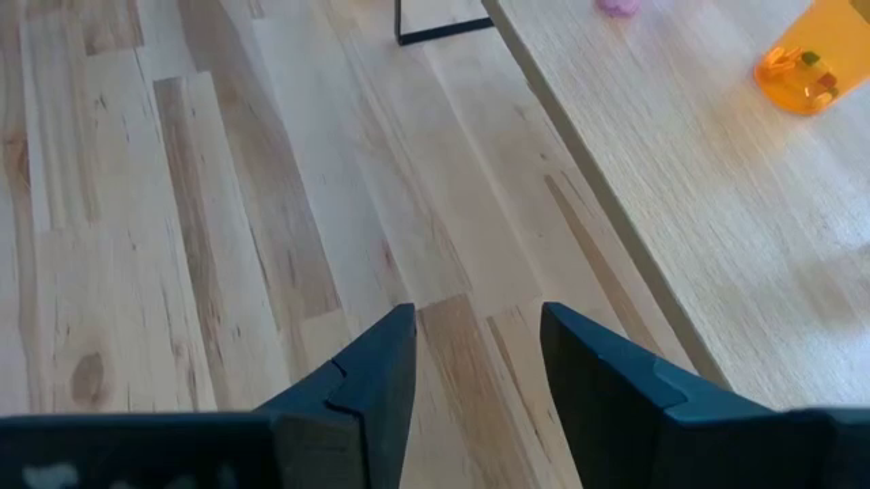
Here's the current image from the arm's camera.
Which way should I jog the tool to line it up with the shelf orange bottle near (x=813, y=65), left or right? Reply in plain English.

The shelf orange bottle near (x=813, y=65) lies to the gripper's right.

How far ahead of the fingertips is the shelf orange bottle near (x=813, y=65), measured along the gripper's pointing direction? Reply in plain English.

The approach-axis offset between the TCP and the shelf orange bottle near (x=813, y=65) is 4.8 inches.

